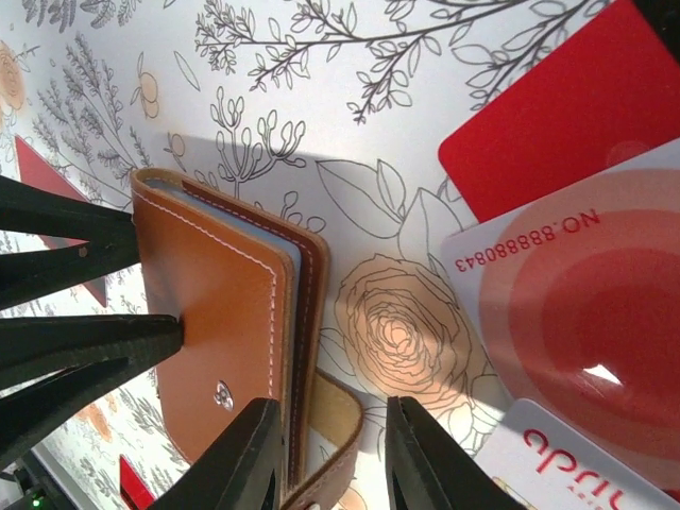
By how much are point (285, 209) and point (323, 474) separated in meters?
0.065

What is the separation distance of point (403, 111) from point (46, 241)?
0.229 metres

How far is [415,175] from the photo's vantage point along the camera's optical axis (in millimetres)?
92

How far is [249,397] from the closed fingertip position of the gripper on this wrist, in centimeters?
3.1

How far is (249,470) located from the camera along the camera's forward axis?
0.064 m

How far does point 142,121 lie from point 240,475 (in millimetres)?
124

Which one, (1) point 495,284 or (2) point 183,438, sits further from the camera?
(2) point 183,438

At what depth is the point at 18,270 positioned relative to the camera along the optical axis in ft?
0.511

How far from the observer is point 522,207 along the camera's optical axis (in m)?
0.079

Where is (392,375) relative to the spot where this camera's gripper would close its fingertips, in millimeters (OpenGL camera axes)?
(13, 5, -17)

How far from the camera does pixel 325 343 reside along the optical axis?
12.3 cm

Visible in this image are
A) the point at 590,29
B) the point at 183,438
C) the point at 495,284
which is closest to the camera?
the point at 590,29

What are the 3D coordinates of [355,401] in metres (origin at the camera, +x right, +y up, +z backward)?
(0.004, -0.039, -0.122)

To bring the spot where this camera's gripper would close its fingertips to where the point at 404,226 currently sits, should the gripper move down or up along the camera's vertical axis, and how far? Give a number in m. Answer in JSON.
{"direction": "up", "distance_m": 0.041}

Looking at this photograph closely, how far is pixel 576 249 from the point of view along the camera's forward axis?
76mm

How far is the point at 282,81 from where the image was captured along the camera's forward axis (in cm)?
10.6

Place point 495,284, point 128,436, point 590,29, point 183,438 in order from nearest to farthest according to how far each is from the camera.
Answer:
point 590,29
point 495,284
point 183,438
point 128,436

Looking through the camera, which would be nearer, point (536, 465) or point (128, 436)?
point (536, 465)

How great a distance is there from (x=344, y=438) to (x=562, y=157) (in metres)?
0.094

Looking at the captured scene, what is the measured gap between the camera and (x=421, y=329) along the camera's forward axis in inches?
4.02

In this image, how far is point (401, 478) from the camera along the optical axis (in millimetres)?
83

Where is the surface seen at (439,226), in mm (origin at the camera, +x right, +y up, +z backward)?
(20, 6, -92)

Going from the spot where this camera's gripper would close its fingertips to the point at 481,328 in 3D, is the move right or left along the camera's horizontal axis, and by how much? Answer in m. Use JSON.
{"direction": "right", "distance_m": 0.028}

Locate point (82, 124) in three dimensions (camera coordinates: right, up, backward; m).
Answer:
(-0.101, 0.051, -0.175)

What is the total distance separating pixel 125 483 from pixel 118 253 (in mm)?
204

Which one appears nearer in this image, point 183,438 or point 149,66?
point 149,66

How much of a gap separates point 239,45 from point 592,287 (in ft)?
0.308
